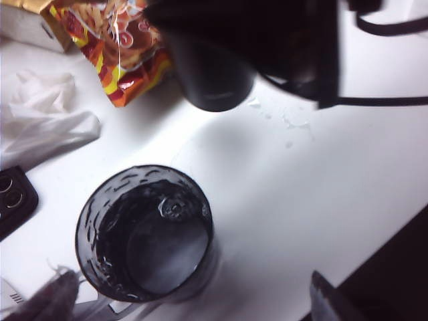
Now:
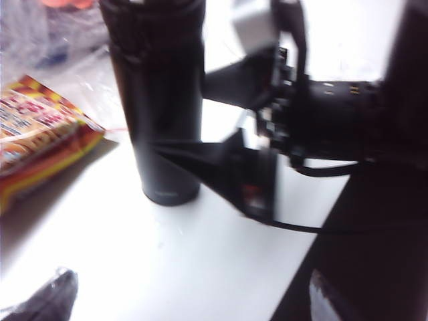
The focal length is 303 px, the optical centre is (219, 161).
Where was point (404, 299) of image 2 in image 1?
out of view
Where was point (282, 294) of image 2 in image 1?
[411, 219]
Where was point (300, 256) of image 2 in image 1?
out of view
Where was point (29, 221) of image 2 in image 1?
[174, 99]
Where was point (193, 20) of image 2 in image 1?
out of view
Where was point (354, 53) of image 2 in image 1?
out of view
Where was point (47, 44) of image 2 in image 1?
out of view
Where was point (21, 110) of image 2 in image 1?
out of view
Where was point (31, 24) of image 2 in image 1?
out of view
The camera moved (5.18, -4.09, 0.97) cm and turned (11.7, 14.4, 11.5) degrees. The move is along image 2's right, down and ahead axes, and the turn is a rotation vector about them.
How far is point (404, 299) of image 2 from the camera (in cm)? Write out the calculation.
Same point in image 1: out of view, so can't triangulate
Depth by eye: about 27.9 cm
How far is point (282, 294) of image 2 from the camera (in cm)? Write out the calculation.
Same point in image 1: (411, 219)
Lens distortion: small
With the camera's turn undone = (411, 219) rotated by (-11.7, -14.4, -11.5) degrees = (336, 245)
Shift in x = 336 - 282 = 54 px
Pixels from centre = 336 - 219 = 117 px
Depth = (focal length * move right - pixels from centre * move ahead) / shift = (303 * 5.18 - 117 * 0.97) / 54 = (1569.54 - 113.49) / 54 = 1456.05 / 54 = 27.0 cm
